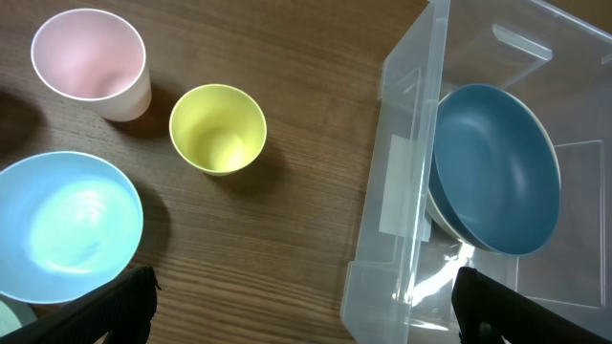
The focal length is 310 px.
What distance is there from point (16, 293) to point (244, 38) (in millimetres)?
317

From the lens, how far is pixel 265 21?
37.4 cm

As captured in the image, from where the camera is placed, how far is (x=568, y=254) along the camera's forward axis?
0.344m

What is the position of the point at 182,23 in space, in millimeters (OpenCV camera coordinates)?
(-140, -168, 345)

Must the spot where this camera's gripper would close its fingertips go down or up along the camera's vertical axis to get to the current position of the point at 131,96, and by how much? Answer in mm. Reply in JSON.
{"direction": "up", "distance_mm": 97}

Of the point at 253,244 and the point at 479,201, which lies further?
the point at 479,201

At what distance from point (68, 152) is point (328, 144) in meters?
0.250

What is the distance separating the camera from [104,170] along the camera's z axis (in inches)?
10.70

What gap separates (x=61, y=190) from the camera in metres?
0.282

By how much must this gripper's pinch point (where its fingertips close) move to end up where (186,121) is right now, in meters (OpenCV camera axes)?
(-0.107, -0.080, 0.184)

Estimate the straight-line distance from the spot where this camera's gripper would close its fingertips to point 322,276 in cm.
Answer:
25.9

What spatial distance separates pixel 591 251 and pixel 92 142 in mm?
523

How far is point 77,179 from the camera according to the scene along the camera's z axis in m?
0.283

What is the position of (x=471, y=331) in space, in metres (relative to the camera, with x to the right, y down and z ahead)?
(0.046, 0.044, 0.086)

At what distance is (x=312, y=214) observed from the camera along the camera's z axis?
0.349 m

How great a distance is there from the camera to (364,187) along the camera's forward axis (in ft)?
1.222

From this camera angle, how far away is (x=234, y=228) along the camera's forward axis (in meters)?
0.323

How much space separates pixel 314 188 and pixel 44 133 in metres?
0.270

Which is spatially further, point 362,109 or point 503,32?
point 362,109

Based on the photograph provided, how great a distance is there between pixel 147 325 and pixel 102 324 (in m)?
0.022

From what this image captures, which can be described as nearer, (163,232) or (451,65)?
(163,232)

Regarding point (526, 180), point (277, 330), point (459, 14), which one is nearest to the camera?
point (459, 14)

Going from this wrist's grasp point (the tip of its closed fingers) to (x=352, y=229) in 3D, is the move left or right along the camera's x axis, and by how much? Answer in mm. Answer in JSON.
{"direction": "right", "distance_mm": 53}

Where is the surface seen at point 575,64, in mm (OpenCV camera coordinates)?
(273, -110, 312)

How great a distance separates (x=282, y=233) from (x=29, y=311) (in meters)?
0.231

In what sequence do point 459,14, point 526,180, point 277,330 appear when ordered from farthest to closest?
point 526,180 → point 277,330 → point 459,14

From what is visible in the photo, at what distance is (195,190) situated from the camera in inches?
12.54
